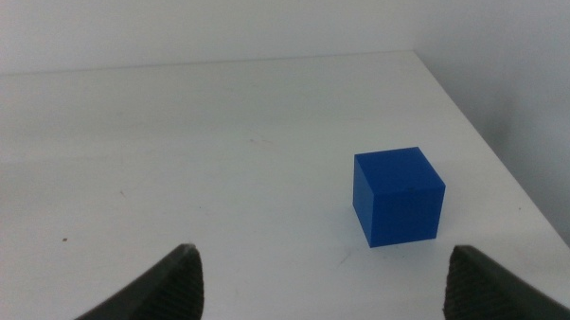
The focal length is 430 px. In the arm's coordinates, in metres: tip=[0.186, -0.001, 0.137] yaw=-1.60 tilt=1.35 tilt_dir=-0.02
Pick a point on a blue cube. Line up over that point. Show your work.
Blue cube: pixel (400, 196)
Where the gripper would land: below the image
Error right in the image ≈ 0.057 m
Error up in the image ≈ 0.147 m
Image right, in the arm's axes = (cos(yaw), sin(yaw)) = (cos(-1.60), sin(-1.60)) = (-0.029, -1.000)
Image up, in the arm's axes = (-sin(yaw), cos(yaw)) = (1.000, -0.029)
Move = error right * image right + error up * image up = 0.057 * (-0.029, -1.000) + 0.147 * (1.000, -0.029) = (0.145, -0.061) m
Target = tip + move = (0.186, -0.001) + (0.145, -0.061) = (0.331, -0.062) m
Distance to move = sqrt(0.145^2 + (-0.061)^2) = 0.157 m
Already lined up (within 0.02 m)? 0.157 >= 0.02, so no
